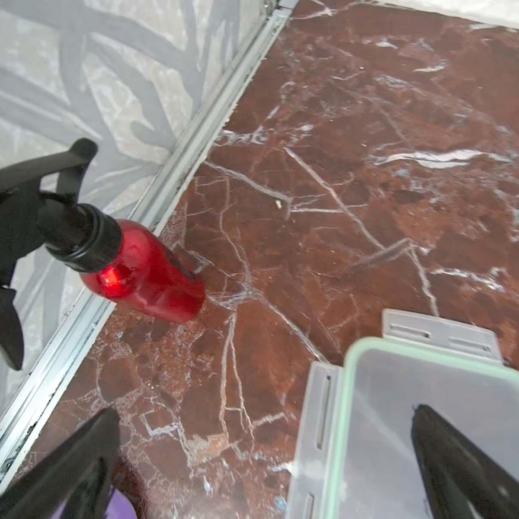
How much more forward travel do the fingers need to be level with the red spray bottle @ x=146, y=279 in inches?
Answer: 3.7 in
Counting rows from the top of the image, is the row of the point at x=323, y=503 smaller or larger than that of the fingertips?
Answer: larger
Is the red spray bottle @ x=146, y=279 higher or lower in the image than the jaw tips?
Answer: higher
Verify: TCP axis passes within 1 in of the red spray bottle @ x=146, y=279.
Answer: no
